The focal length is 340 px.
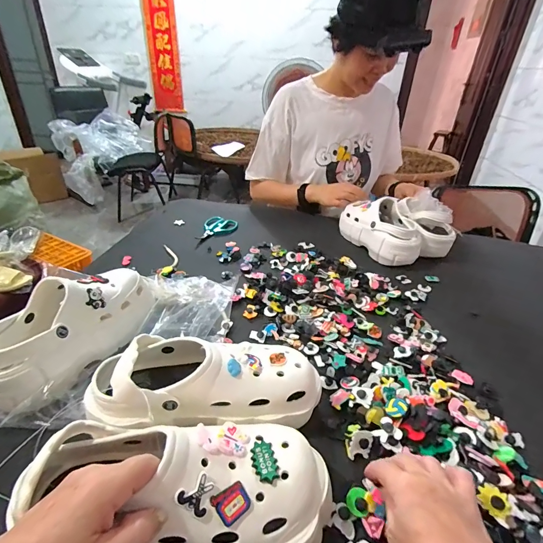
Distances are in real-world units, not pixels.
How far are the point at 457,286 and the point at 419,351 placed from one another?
26.8cm

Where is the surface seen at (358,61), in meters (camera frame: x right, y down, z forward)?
(0.218, -0.526, 0.857)

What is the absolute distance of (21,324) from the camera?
0.437 meters

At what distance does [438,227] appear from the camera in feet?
2.687

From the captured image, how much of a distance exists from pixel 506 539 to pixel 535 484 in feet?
0.303

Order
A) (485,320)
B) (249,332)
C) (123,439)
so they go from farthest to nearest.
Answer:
1. (485,320)
2. (249,332)
3. (123,439)

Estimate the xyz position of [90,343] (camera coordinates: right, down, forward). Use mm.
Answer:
(-251, 100, 455)

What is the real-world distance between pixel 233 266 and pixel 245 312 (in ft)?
0.551

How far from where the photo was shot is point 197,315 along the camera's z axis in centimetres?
51.6

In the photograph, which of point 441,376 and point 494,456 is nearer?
point 494,456

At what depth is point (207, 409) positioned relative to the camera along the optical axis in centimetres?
36.2

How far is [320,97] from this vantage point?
937 mm

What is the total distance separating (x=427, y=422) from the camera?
39.1 centimetres

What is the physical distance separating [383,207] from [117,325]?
26.19 inches

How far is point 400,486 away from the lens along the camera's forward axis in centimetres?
28.1

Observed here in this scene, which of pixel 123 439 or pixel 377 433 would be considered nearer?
pixel 123 439

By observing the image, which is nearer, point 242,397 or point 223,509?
point 223,509

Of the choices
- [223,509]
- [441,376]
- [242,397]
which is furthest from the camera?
[441,376]

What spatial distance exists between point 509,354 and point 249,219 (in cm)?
65.7

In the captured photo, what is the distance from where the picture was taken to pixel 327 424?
1.385 ft

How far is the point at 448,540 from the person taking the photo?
0.797 feet

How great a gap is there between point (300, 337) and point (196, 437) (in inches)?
11.16

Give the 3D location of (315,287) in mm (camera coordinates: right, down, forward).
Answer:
(82, 31, 637)
